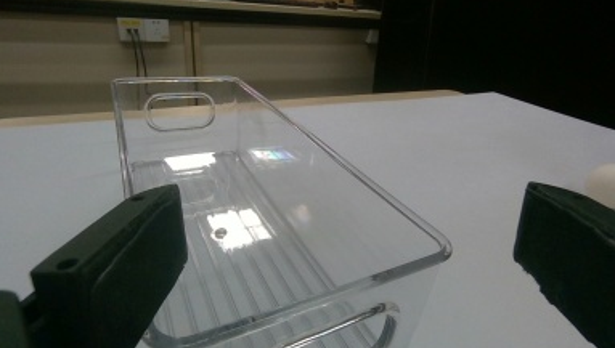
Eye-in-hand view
Question: How far back from the lens is the point at (490, 105)?
Answer: ~583 millimetres

Question: Is the point at (466, 316) more distant from the camera than 150 millimetres? Write 1 for yes and 0 for no.
Answer: 1

Question: Give the 3D distance separating the point at (191, 119) and the point at (365, 82).
Answer: ~1749 millimetres

Question: what is distance of the point at (224, 137) to the camera
Answer: ~337 millimetres

